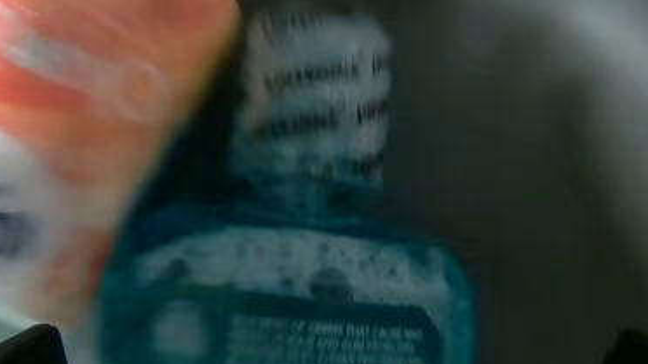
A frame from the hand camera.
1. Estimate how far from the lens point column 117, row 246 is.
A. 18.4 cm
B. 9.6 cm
B
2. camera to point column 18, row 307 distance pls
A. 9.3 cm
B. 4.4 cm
A
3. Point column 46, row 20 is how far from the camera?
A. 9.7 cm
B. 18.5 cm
A
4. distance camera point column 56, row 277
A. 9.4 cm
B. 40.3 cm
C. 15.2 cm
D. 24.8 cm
A
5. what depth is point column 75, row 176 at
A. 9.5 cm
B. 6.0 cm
A
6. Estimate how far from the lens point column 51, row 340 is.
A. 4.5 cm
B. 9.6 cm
B
